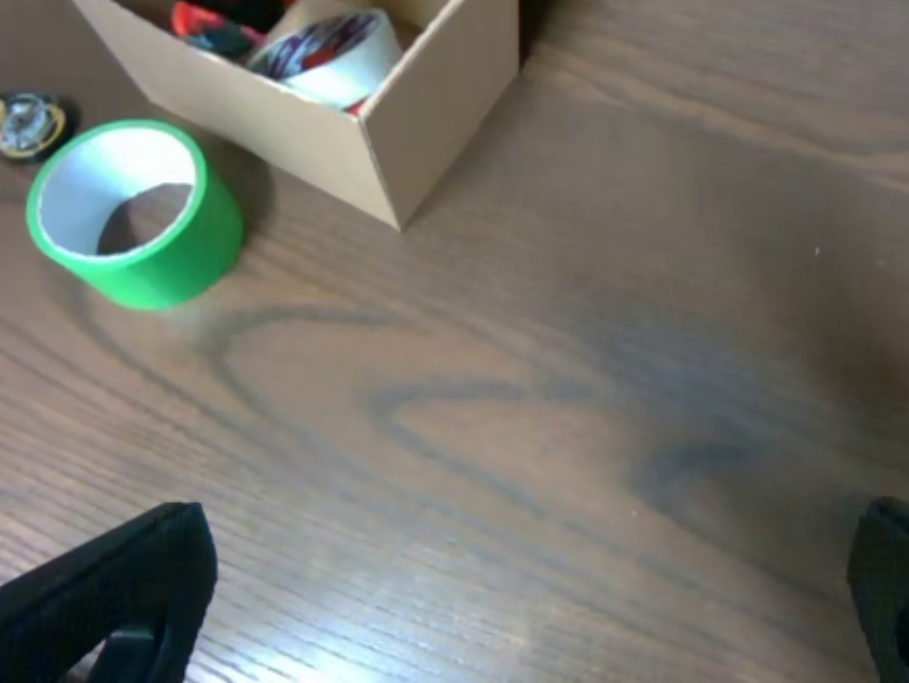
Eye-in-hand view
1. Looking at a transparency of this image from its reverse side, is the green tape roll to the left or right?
right
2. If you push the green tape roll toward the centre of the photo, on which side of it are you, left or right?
left
